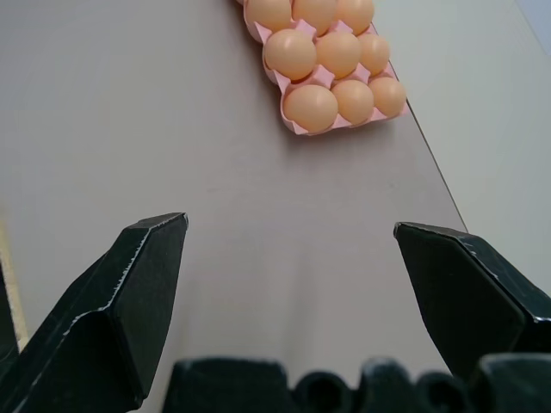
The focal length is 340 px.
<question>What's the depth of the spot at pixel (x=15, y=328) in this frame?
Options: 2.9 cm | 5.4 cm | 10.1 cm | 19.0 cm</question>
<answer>19.0 cm</answer>
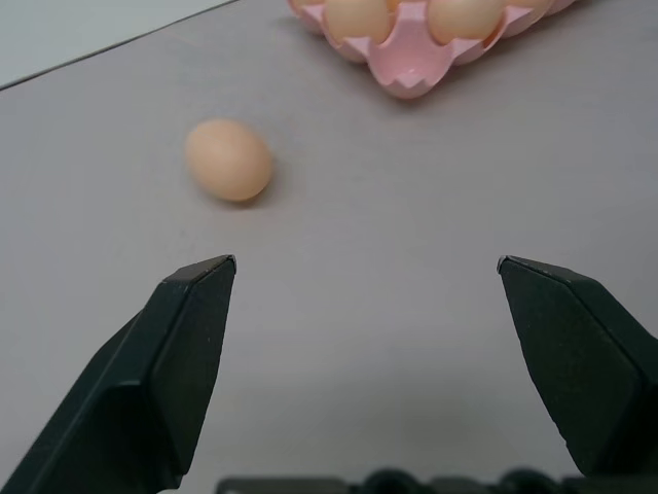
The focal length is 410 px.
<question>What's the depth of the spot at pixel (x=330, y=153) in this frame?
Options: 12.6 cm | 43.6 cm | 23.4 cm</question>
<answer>23.4 cm</answer>
